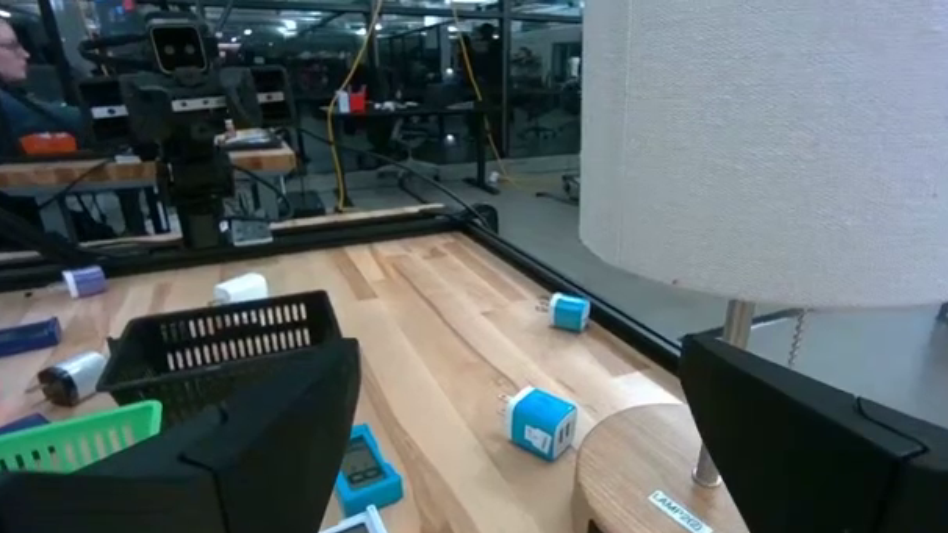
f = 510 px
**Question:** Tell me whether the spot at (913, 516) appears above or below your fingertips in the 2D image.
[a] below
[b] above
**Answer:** [a]

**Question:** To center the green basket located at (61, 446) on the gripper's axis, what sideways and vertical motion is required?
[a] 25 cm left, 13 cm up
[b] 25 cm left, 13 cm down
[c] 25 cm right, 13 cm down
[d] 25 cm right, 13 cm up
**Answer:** [b]

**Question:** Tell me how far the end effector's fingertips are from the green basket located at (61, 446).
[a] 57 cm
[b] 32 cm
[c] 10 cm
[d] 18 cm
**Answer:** [b]

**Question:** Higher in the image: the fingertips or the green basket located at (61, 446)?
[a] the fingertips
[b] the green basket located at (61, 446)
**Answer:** [a]

